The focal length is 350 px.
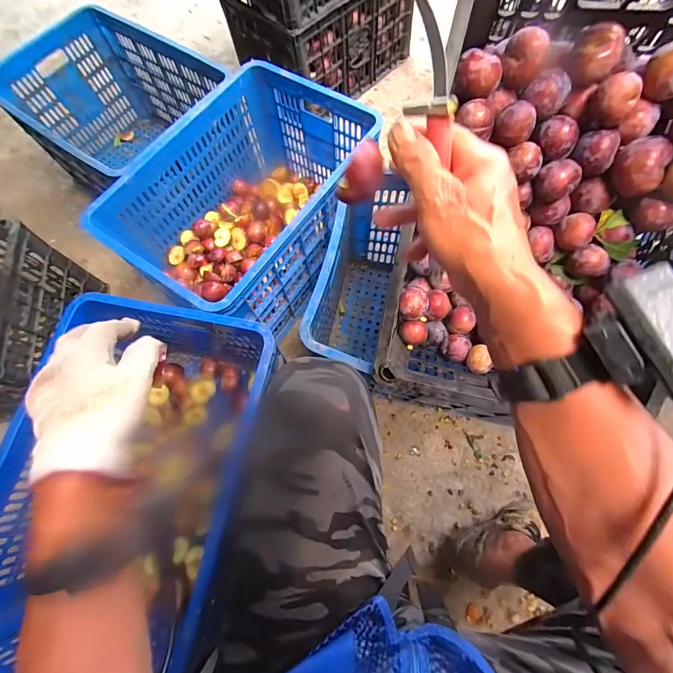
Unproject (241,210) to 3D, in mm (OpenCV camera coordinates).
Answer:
(-251, -331, 912)

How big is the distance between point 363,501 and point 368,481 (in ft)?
0.07

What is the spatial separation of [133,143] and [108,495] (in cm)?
131.1

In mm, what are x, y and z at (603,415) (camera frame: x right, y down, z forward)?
(151, 45, 196)

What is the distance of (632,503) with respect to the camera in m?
0.19

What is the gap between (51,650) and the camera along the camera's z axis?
0.24m

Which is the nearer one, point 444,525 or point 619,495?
point 619,495

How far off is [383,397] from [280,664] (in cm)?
53.6

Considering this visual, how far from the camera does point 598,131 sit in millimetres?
428

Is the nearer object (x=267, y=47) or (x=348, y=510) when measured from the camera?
(x=348, y=510)

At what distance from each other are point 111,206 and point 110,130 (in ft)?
2.20

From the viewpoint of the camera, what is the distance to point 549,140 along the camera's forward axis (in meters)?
0.44

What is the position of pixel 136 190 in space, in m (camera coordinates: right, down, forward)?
(-0.421, -0.308, 0.730)

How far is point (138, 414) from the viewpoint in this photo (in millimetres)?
314

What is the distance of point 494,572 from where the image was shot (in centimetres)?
56.6

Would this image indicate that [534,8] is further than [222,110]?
No

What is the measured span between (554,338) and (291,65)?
1148 millimetres

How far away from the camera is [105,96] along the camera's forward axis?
109.3 cm

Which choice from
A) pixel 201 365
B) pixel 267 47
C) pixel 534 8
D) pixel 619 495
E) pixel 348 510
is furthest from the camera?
pixel 267 47

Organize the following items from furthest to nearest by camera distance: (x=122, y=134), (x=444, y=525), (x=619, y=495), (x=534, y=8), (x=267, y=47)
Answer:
(x=122, y=134), (x=267, y=47), (x=444, y=525), (x=534, y=8), (x=619, y=495)

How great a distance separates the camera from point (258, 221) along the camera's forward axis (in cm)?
92.2

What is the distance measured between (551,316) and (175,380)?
0.77 m

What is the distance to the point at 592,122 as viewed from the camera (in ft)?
1.44
